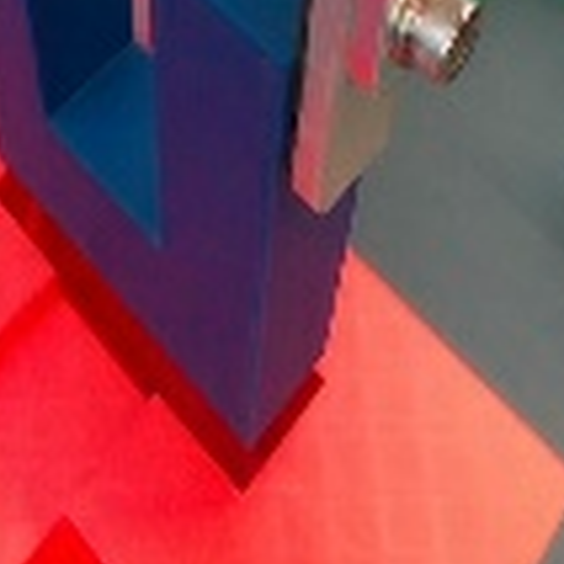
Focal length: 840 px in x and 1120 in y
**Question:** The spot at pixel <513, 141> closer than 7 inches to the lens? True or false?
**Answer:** False

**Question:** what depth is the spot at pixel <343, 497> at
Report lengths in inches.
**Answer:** 8.6 inches

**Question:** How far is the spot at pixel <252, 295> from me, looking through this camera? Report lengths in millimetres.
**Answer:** 165 millimetres

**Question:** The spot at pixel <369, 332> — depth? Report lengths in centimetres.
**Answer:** 23.8 centimetres

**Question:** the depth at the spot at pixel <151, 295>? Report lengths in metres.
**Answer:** 0.198 metres

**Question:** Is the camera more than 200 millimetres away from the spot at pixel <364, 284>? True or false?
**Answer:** True

